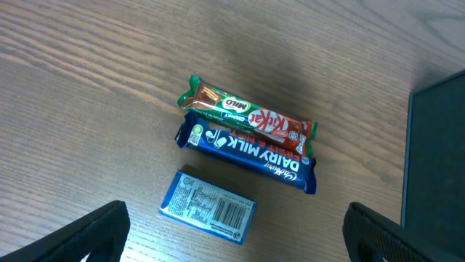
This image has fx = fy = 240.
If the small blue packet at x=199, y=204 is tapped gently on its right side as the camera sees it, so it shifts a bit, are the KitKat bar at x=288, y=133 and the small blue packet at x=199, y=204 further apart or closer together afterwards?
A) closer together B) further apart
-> B
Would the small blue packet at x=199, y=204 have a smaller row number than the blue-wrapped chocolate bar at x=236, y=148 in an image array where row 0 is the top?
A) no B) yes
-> A
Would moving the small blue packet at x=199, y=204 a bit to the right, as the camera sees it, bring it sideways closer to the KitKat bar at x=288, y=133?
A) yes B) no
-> A
